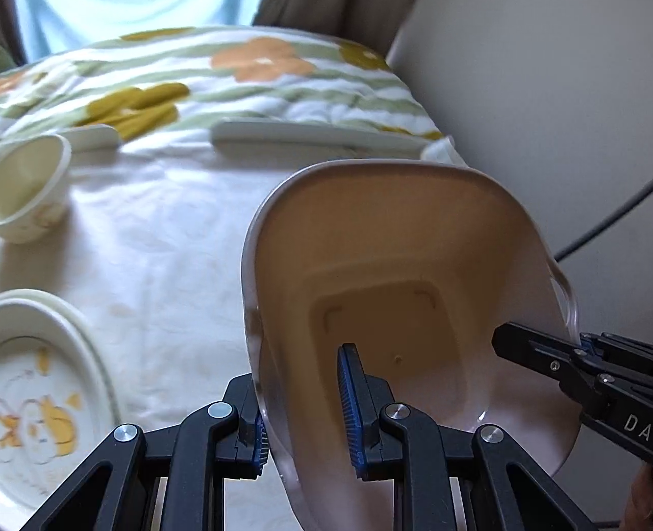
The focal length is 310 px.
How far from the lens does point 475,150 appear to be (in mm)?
864

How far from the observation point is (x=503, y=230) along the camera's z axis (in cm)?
16.8

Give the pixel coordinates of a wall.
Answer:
[565,87]

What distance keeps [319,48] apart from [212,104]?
55.5cm

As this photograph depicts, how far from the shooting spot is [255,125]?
343 millimetres

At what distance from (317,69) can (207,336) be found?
979 millimetres

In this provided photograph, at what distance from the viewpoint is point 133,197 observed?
277mm

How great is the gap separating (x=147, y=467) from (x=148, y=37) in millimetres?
1318

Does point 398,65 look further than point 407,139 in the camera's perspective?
Yes

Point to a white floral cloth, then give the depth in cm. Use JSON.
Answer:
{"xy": [176, 265], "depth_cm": 25.2}

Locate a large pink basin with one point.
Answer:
[392, 275]

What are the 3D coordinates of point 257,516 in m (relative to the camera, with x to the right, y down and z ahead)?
(-0.046, 0.178, 0.165)

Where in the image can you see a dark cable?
(640, 190)

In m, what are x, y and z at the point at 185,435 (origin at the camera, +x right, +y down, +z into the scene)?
(-0.034, 0.042, 0.064)

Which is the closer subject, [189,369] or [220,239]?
[189,369]

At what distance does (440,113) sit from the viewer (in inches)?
39.29

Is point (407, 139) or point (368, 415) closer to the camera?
point (368, 415)

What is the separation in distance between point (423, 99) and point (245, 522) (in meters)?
1.327

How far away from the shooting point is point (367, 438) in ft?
0.232

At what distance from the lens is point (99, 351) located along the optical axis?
0.629ft

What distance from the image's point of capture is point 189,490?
4.8 centimetres

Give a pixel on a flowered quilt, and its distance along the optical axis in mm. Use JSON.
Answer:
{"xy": [206, 77], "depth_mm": 746}
